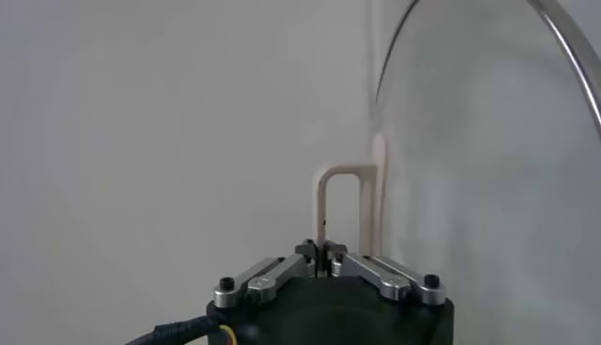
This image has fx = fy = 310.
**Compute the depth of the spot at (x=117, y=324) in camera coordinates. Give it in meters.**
0.644 metres.

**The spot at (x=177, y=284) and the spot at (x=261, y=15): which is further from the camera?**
The spot at (x=177, y=284).

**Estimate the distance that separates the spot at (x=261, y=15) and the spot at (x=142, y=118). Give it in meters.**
0.284 metres.

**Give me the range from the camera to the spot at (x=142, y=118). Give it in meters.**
0.564 metres.

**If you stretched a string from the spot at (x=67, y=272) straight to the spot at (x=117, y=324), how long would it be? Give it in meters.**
0.150 metres.

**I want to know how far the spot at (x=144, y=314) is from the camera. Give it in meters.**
0.636 metres.

